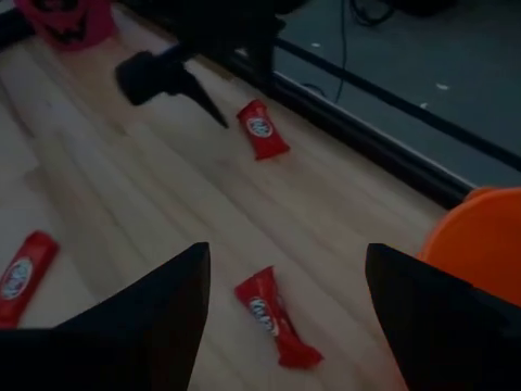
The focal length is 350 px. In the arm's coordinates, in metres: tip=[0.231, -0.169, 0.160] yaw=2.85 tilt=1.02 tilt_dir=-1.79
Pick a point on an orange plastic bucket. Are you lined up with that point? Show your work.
Orange plastic bucket: pixel (518, 242)
Spot straight below the gripper: (303, 374)
Offset right in the image ~ 0.129 m
Offset up in the image ~ 0.051 m
Image right, in the arm's axes = (cos(yaw), sin(yaw)) = (cos(2.85), sin(2.85)) = (-0.958, 0.287)
Image up, in the arm's axes = (-sin(yaw), cos(yaw)) = (-0.287, -0.958)
Move = offset right * image right + offset up * image up = 0.129 * (-0.958, 0.287) + 0.051 * (-0.287, -0.958) = (-0.138, -0.012) m
New position = tip + move = (0.231, -0.169) + (-0.138, -0.012) = (0.093, -0.181) m
Distance to move = sqrt((-0.138)**2 + (-0.012)**2) = 0.139 m
Lined up (within 0.02 m)? 0.139 >= 0.02, so no
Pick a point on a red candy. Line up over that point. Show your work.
Red candy: pixel (257, 291)
Spot straight below the gripper: (303, 374)
Offset right in the image ~ -0.030 m
Offset up in the image ~ 0.054 m
Image right, in the arm's axes = (cos(yaw), sin(yaw)) = (cos(2.85), sin(2.85)) = (-0.958, 0.287)
Image up, in the arm's axes = (-sin(yaw), cos(yaw)) = (-0.287, -0.958)
Move = offset right * image right + offset up * image up = -0.030 * (-0.958, 0.287) + 0.054 * (-0.287, -0.958) = (0.013, -0.060) m
New position = tip + move = (0.231, -0.169) + (0.013, -0.060) = (0.244, -0.229) m
Distance to move = sqrt(0.013**2 + (-0.060)**2) = 0.061 m
Lined up to begin with (within 0.02 m)? 0.061 >= 0.02, so no
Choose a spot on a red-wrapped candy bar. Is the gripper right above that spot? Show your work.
Red-wrapped candy bar: pixel (1, 311)
Spot straight below the gripper: (303, 374)
Offset right in the image ~ -0.239 m
Offset up in the image ~ 0.048 m
Image right, in the arm's axes = (cos(yaw), sin(yaw)) = (cos(2.85), sin(2.85)) = (-0.958, 0.287)
Image up, in the arm's axes = (-sin(yaw), cos(yaw)) = (-0.287, -0.958)
Move = offset right * image right + offset up * image up = -0.239 * (-0.958, 0.287) + 0.048 * (-0.287, -0.958) = (0.215, -0.115) m
New position = tip + move = (0.231, -0.169) + (0.215, -0.115) = (0.446, -0.284) m
Distance to move = sqrt(0.215**2 + (-0.115)**2) = 0.244 m
Lined up (within 0.02 m)? 0.244 >= 0.02, so no
